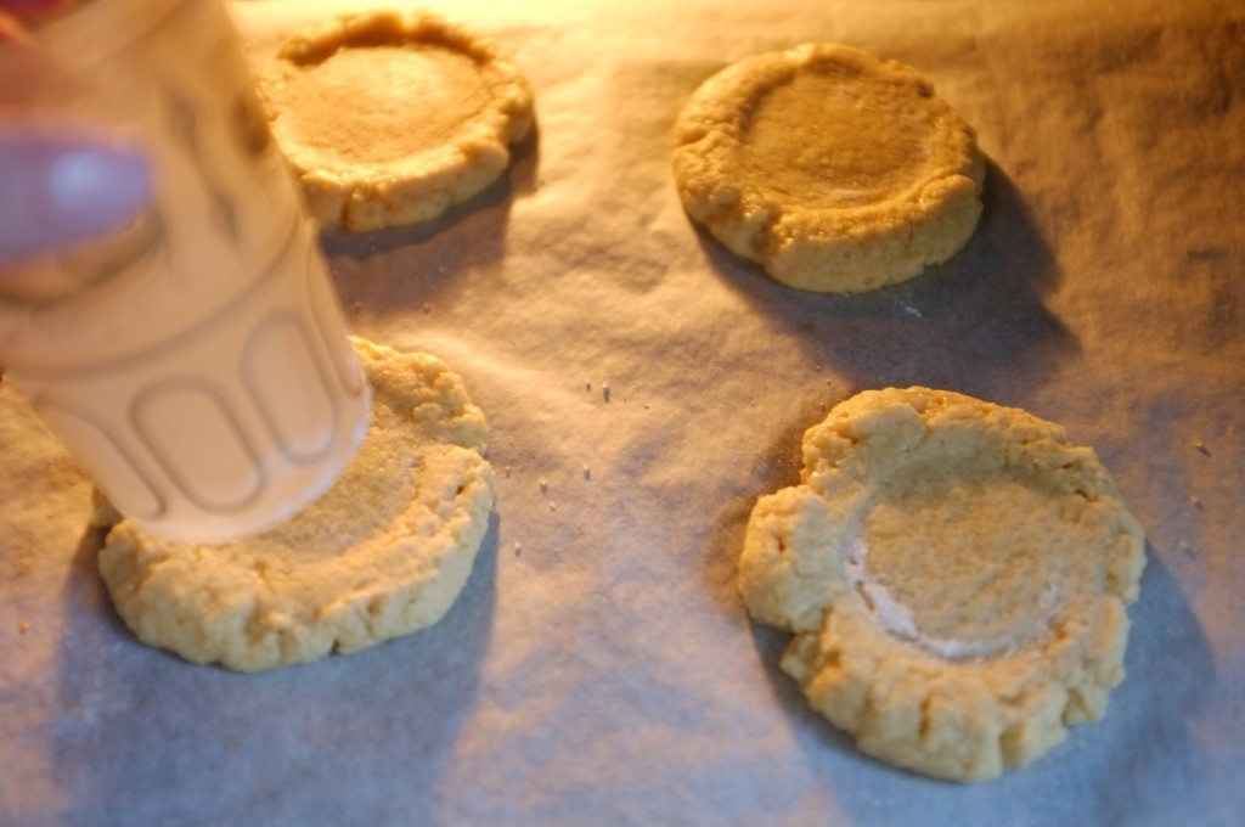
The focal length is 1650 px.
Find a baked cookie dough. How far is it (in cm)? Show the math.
Location: (945, 578)
Edge pixels: (803, 448), (1098, 716)
Size in the image = sqrt((1098 - 803)^2 + (716 - 448)^2) = 399 px
Real size ≈ 8.0 cm
Depth = focal length * real size / size in the image = 1650 * 8.0 / 399 = 33.1 cm
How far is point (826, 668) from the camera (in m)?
0.321
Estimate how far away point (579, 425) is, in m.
0.367
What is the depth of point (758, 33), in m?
0.455
